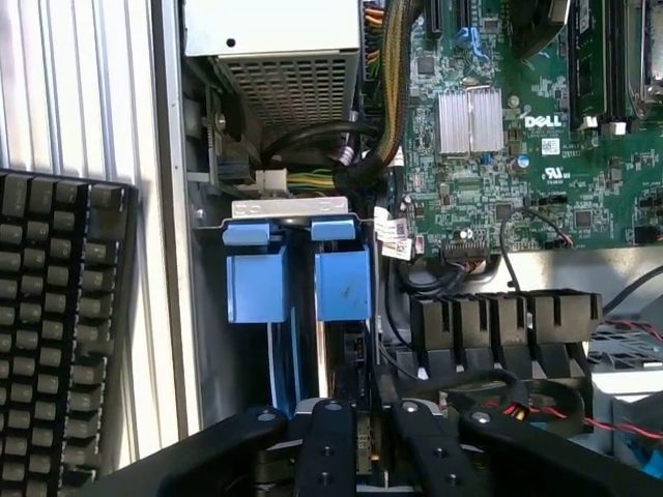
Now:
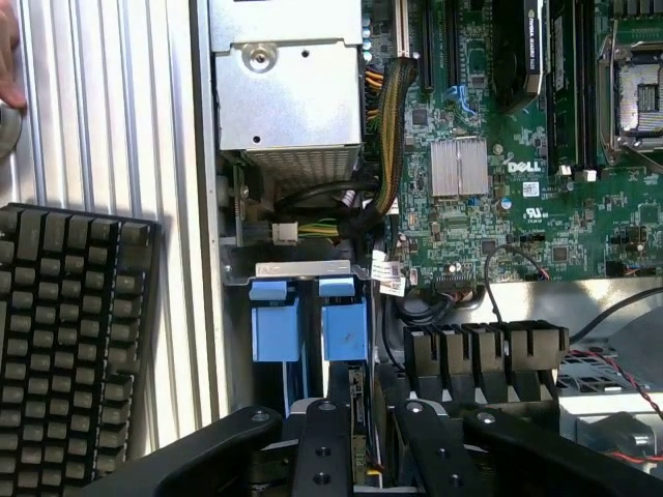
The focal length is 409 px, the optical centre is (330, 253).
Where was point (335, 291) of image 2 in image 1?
[330, 233]
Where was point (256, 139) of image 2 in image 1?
[230, 42]
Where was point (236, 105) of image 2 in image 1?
[206, 0]
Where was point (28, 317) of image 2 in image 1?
out of view
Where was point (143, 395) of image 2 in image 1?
[119, 379]
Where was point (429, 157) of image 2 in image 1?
[436, 111]
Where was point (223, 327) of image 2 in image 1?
[189, 276]
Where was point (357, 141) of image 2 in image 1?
[356, 44]
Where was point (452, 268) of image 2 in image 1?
[463, 234]
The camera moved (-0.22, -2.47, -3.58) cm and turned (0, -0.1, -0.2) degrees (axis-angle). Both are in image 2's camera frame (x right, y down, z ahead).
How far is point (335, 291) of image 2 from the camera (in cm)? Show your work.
Match in image 1: (330, 233)
Lens distortion: small
With the camera's turn undone = (330, 233) rotated by (0, 0.1, 0.2) degrees = (331, 233)
Disparity in y = 233 - 291 = -58 px
Pixels from centre = 233 - 253 = -20 px
Depth = (focal length * move down - pixels from centre * move ahead) / disparity = (409 * (-2.47) - (-20) * (-3.58)) / (-58) = (-1010.23 - 71.6) / (-58) = -1081.83 / (-58) = 18.7 cm
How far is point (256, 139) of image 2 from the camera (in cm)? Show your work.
Match in image 1: (230, 42)
Lens distortion: small
With the camera's turn undone = (230, 42) rotated by (0, 0.1, 0.2) degrees = (231, 42)
Disparity in y = 42 - 139 = -97 px
Pixels from centre = 42 - 253 = -211 px
Depth = (focal length * move down - pixels from centre * move ahead) / disparity = (409 * (-2.47) - (-211) * (-3.58)) / (-97) = (-1010.23 - 755.38) / (-97) = -1765.61 / (-97) = 18.2 cm
